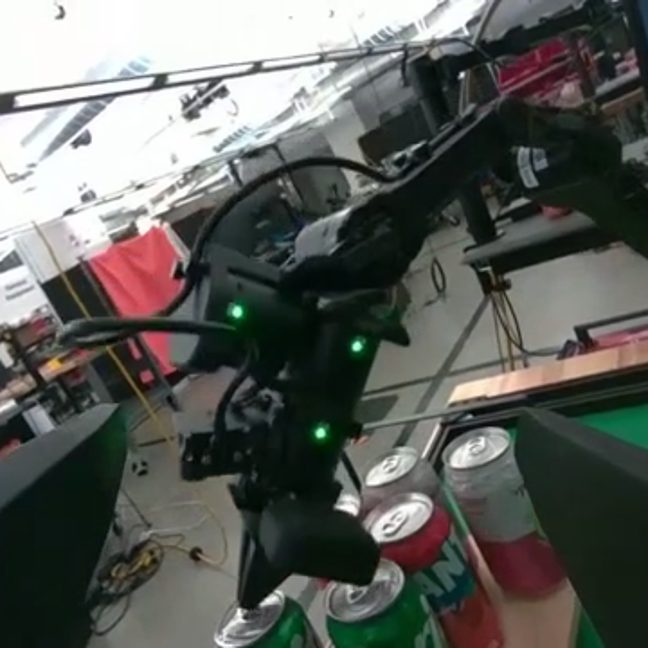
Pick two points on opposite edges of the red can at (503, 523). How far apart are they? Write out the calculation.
True size ≈ 13.0 cm
Edge pixels: (467, 434), (532, 595)
Apparent size = √((532 − 467)² + (595 − 434)²) = 174 px
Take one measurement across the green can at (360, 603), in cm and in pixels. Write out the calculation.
True size ≈ 6.2 cm
Edge pixels: (324, 603), (425, 603)
Apparent size = 425 − 324 = 101 px
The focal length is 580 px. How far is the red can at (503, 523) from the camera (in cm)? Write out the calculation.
Distance = focal length × true size ÷ apparent size = 580 × 13.0 ÷ 174 = 43.3 cm
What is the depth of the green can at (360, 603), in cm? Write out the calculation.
Distance = focal length × true size ÷ apparent size = 580 × 6.2 ÷ 101 = 35.6 cm
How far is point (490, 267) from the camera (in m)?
1.169
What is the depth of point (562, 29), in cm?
112.7
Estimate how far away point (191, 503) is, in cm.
329.7
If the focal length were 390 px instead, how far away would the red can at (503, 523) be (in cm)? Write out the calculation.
Distance = focal length × true size ÷ apparent size = 390 × 13.0 ÷ 174 = 29.1 cm
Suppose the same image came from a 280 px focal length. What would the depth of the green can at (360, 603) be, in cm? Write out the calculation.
Distance = focal length × true size ÷ apparent size = 280 × 6.2 ÷ 101 = 17.2 cm
